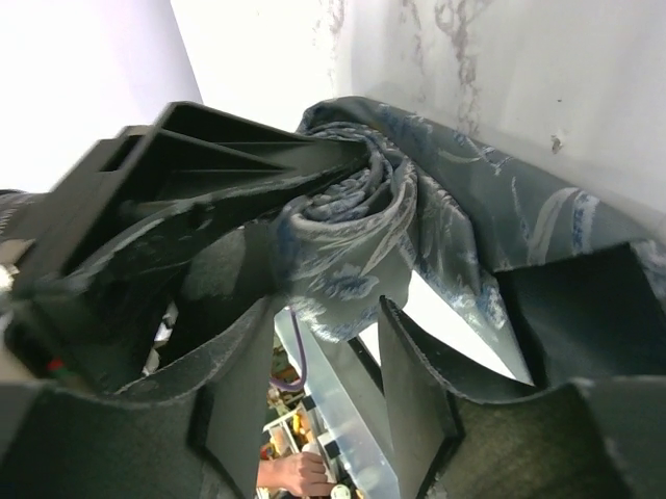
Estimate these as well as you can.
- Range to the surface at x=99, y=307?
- approx. 95 mm
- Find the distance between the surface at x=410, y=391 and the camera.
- approx. 83 mm
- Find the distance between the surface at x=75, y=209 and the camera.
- approx. 110 mm
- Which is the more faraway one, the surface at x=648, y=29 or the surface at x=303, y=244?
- the surface at x=303, y=244
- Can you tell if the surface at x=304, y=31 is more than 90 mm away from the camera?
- yes
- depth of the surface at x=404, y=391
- approx. 91 mm
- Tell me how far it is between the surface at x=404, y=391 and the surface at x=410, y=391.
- approx. 8 mm
